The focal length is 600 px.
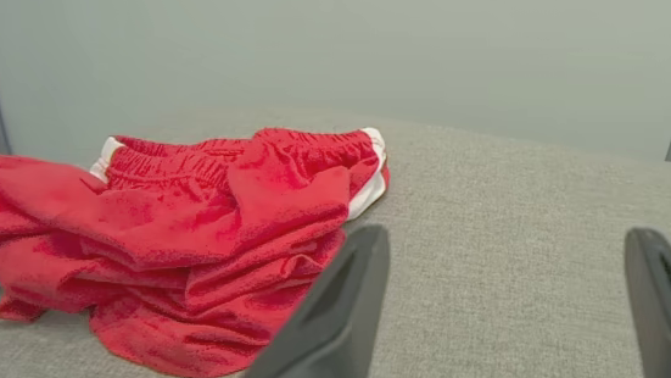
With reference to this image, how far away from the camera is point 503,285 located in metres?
0.294

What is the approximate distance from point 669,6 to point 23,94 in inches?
35.70

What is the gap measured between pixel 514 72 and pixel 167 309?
1.955ft

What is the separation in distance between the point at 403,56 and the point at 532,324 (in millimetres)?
569

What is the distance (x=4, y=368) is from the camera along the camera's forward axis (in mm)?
272

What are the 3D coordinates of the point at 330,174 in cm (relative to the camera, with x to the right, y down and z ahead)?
(-0.1, -0.8, 32.1)

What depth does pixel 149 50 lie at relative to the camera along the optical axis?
895 mm

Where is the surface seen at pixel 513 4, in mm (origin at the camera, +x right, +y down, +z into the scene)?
(216, -230, 711)

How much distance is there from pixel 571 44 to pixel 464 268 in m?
0.513

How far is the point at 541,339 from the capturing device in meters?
0.261

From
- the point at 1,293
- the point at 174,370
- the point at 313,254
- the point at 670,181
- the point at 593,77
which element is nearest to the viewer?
the point at 174,370

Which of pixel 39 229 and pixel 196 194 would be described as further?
pixel 196 194

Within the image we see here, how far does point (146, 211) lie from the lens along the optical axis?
0.284m

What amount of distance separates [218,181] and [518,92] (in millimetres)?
537

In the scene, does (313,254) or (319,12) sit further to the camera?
(319,12)

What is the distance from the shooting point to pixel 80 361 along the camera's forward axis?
0.888 feet

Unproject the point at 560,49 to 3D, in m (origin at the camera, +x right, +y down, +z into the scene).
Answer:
(0.281, -0.180, 0.716)

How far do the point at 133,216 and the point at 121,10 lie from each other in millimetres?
676

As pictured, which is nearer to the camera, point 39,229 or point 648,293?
point 648,293

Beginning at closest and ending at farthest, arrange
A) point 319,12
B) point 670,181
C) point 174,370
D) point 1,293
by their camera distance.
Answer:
point 174,370 < point 1,293 < point 670,181 < point 319,12

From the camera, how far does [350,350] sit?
0.276ft

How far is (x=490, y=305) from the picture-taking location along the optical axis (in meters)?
0.283

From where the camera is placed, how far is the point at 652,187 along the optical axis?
0.395 m
